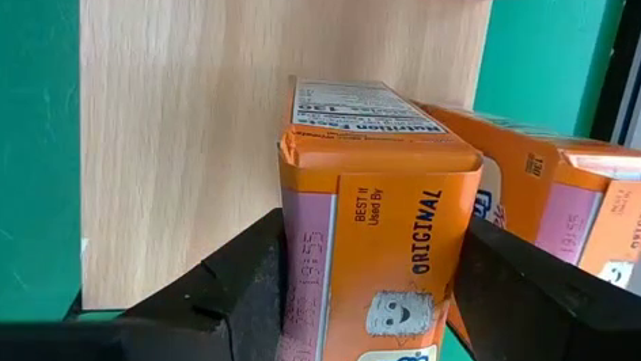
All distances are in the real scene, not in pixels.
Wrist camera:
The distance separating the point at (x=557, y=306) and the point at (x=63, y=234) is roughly 27 cm.
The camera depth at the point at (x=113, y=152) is 21 cm.
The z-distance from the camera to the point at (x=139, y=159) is 21 cm.
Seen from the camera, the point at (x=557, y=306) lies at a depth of 6 cm.
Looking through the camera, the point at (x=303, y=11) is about 21 cm away.
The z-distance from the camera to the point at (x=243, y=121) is 22 cm.
